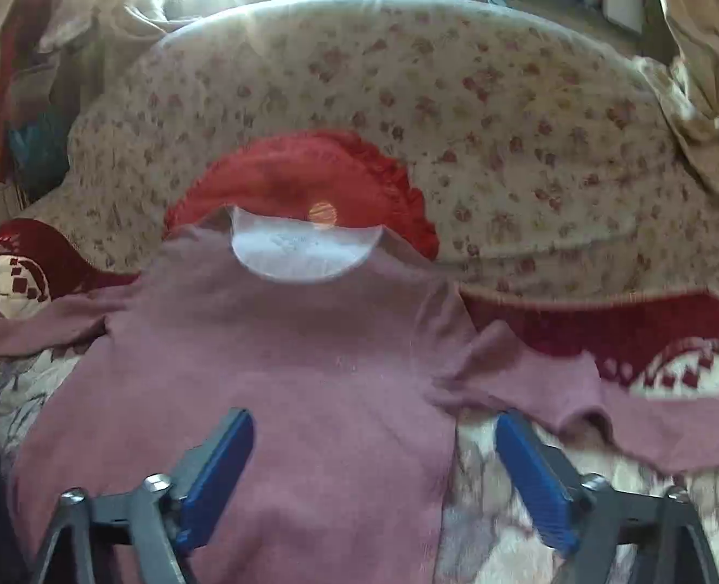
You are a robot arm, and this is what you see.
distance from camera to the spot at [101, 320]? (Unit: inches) 12.0 inches
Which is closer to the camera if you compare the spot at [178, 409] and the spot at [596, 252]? the spot at [178, 409]
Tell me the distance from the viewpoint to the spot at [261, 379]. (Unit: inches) 11.1 inches
